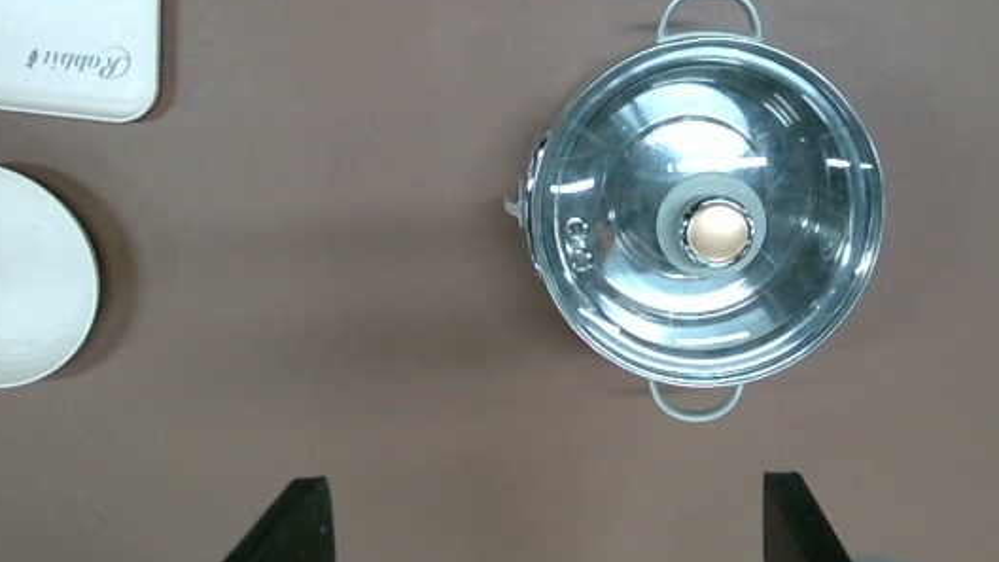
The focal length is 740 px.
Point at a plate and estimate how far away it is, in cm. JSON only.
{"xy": [44, 279], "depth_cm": 63.9}
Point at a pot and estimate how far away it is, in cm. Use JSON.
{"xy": [699, 203], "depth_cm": 45.7}
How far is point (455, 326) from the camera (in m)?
0.648
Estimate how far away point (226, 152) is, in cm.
62.9
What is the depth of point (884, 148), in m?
0.617
